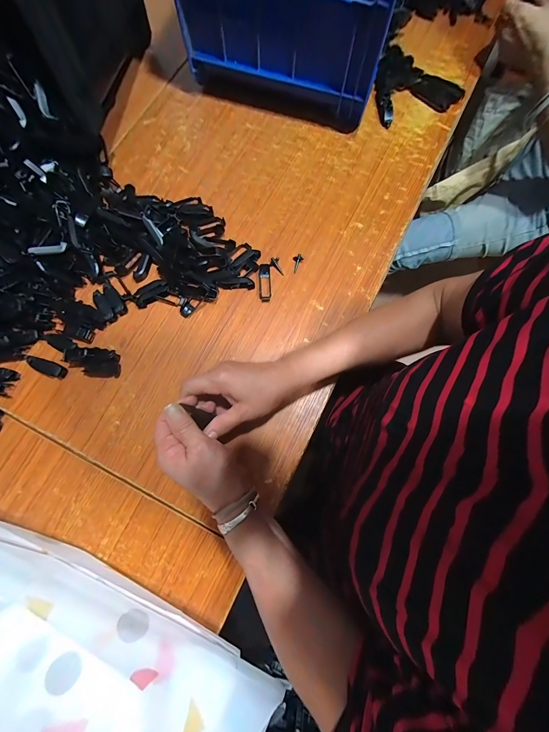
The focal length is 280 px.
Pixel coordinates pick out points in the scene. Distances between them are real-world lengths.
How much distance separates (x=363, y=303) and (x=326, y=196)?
7.55 inches

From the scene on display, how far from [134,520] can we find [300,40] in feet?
2.227

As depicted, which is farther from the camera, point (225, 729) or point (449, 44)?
point (449, 44)

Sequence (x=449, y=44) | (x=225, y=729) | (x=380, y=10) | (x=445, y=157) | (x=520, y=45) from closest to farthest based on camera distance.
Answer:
1. (x=225, y=729)
2. (x=380, y=10)
3. (x=520, y=45)
4. (x=449, y=44)
5. (x=445, y=157)

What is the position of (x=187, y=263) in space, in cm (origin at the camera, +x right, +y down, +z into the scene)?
(-12.7, -15.0, 40.7)

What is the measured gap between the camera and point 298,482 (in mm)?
535

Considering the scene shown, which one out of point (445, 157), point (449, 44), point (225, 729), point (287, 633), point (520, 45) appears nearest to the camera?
point (287, 633)

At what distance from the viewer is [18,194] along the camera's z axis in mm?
387

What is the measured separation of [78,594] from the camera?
31.0cm

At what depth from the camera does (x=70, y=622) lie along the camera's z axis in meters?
0.290

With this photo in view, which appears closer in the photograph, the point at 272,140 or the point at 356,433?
the point at 356,433

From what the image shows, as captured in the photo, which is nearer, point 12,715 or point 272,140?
point 12,715

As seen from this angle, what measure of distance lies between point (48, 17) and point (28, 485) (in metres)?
0.549

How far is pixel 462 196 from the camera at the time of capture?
0.642m

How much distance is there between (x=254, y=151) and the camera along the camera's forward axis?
474mm

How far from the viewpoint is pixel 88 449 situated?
1.198ft

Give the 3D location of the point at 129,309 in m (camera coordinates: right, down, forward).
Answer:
(-0.213, -0.083, 0.410)

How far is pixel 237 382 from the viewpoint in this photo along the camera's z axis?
0.305 metres

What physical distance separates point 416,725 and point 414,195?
0.592 metres

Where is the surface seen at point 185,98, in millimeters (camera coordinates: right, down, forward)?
(-159, -475, 494)

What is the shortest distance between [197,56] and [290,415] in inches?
22.85

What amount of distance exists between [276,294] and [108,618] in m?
0.437

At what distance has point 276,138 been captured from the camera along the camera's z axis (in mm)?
482
